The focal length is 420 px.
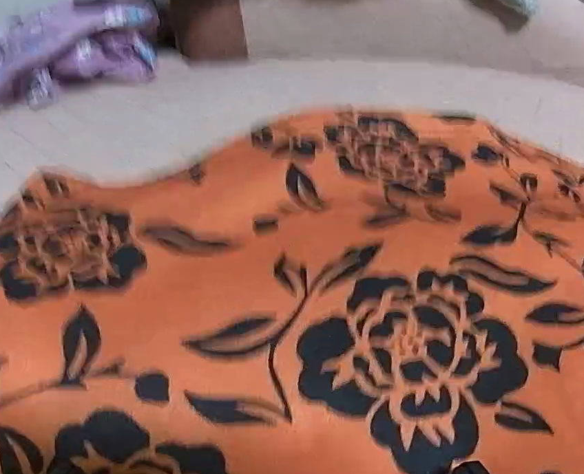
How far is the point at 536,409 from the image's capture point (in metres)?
0.108

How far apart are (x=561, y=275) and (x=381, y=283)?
81mm

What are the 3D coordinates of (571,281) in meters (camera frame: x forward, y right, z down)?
(0.149, 0.118, 0.011)

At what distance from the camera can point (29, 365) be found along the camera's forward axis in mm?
121

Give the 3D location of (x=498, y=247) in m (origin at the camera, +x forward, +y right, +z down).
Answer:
(0.164, 0.087, 0.000)

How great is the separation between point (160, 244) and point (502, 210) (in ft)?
0.531

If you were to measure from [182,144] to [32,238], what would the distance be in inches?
6.88

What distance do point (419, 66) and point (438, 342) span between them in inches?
20.38

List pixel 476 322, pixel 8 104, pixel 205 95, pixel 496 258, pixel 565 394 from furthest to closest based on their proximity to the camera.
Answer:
pixel 8 104, pixel 205 95, pixel 496 258, pixel 476 322, pixel 565 394

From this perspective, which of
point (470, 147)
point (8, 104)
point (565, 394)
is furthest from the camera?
point (8, 104)

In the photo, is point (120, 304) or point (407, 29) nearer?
point (120, 304)

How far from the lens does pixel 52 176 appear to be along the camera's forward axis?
0.765 ft

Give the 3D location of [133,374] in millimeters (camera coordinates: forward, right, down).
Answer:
(124, -52, 43)

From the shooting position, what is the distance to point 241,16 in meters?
0.561

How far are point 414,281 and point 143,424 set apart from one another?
10.6 centimetres

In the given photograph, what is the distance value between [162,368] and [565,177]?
27.2cm

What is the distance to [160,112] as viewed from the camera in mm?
399

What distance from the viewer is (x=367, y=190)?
0.211 m

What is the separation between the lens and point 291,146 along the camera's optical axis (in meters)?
0.231

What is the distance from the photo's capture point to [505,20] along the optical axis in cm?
56.6

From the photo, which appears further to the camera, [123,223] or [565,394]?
[123,223]

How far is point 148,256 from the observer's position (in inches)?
6.83

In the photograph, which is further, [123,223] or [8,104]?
[8,104]
